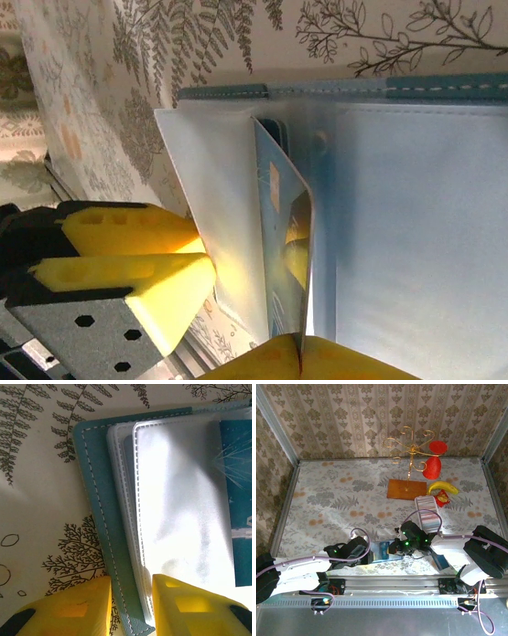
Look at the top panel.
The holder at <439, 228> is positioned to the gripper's right.
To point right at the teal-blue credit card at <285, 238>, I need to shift 0.4 centimetres to the left and 2.0 centimetres up.
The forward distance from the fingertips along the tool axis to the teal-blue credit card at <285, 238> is 2.7 centimetres.
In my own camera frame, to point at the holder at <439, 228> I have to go up.
